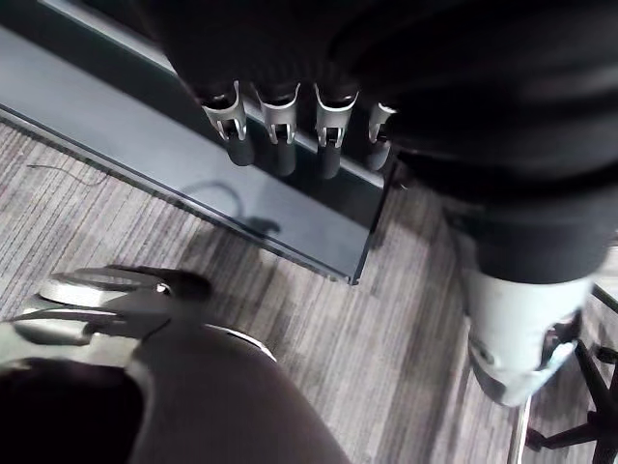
Input: depth of the surface at [360, 304]
Round it.
Output: 68 centimetres.
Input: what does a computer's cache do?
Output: it keeps recently or often used data close by so it can be fetched faster.
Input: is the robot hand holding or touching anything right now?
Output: it doesn't look like it's holding anything.
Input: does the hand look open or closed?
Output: it looks open, fingers stretched out
Input: depth from camera for the grey striped carpet near [174, 242]
Round it.
Output: 55 centimetres.
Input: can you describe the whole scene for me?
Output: it's a view looking down past dark and silver robot parts at a floor with a streaky striped pattern. a long dark panel or tray-like thing with a straight edge runs across the upper left, and there's a white and black part on the right. some thin black legs, maybe from a stand or chair, show at the lower right edge.
Input: Order the surface at [207, 197] and the surface at [281, 402] by distance to the camera: which is closest?
Output: The surface at [281, 402].
